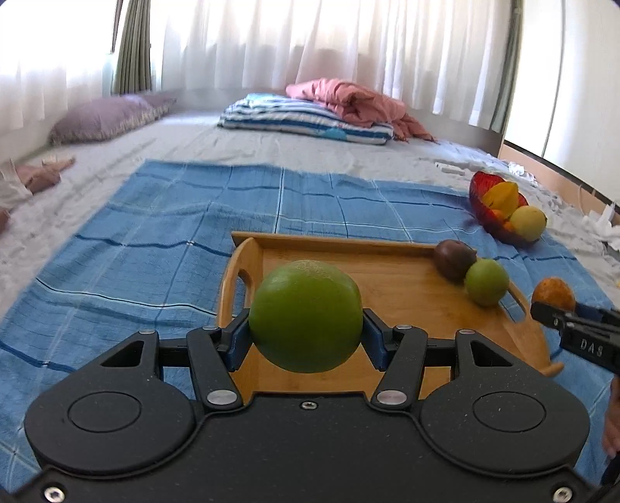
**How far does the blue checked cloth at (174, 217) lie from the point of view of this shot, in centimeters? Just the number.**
41.4

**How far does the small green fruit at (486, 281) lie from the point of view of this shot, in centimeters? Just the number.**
30.7

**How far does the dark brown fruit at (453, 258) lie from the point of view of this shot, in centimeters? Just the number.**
35.8

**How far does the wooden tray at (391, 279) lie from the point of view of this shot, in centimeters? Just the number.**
35.7

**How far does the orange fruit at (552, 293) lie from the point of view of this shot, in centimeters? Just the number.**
19.1

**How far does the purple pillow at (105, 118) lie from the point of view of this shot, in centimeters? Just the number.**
87.1

